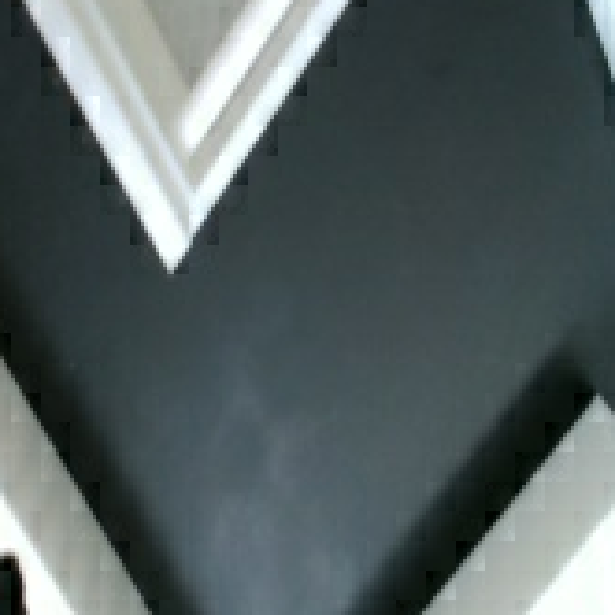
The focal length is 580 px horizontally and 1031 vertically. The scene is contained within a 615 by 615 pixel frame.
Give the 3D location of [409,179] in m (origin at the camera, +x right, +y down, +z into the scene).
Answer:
(0.033, -0.023, 0.190)

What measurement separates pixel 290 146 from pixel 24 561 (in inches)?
4.22

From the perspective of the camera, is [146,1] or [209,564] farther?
[209,564]

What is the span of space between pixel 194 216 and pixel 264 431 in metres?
0.081

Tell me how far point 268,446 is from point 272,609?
0.036 m

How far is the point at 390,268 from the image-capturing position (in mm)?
195

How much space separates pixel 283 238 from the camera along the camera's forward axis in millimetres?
190

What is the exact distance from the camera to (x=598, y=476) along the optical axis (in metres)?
0.192

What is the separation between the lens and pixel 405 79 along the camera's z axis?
18.5cm

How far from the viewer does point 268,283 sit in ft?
0.630

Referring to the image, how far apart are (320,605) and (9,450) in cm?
10.9

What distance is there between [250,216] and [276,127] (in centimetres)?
1.8

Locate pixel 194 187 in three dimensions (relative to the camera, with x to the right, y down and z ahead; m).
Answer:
(-0.025, -0.015, 0.128)

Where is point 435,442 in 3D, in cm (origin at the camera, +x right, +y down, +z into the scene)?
(4.5, 2.7, 20.7)

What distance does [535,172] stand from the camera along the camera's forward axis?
194 mm

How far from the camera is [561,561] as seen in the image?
0.187 m

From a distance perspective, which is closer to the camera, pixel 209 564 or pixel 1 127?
pixel 1 127

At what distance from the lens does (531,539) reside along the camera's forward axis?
0.198 meters

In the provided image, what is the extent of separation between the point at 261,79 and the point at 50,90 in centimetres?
8.5

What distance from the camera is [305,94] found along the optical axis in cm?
18.2
